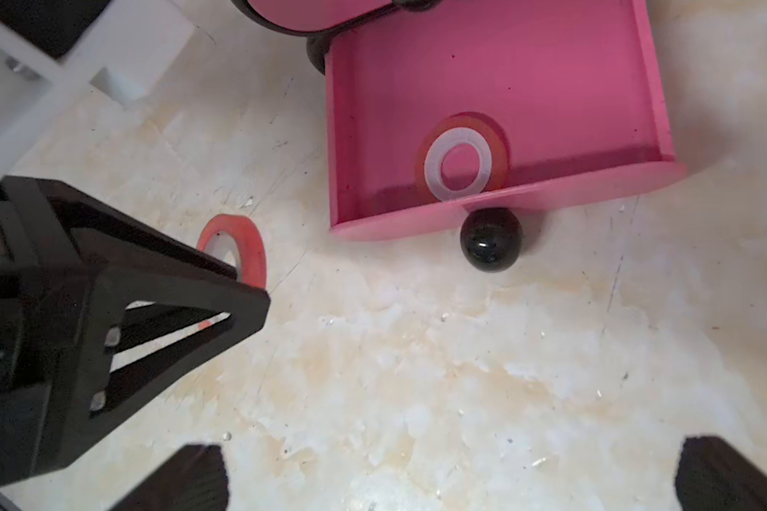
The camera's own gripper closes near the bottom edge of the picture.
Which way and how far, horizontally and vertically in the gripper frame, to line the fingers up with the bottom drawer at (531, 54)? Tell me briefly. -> Move 4.7 cm to the right and 3.2 cm up.
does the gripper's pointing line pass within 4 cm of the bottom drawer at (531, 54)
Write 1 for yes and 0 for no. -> 0
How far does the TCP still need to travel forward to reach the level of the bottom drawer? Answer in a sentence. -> Along the tool axis, the bottom drawer sits beyond the tool tip by 22.1 cm.
